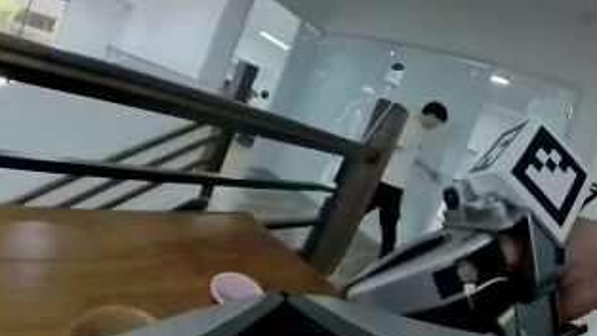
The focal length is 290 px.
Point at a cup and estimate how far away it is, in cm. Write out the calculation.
Location: (237, 285)
Edge pixels: (210, 290), (256, 284)
Size in pixels = sqrt((256 - 210)**2 + (290 - 284)**2) = 46 px
True size ~ 6.4 cm
Depth = focal length * true size / size in pixels = 290 * 6.4 / 46 = 40.3 cm
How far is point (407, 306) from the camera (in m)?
0.163
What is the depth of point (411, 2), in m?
2.981
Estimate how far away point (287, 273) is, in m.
0.593
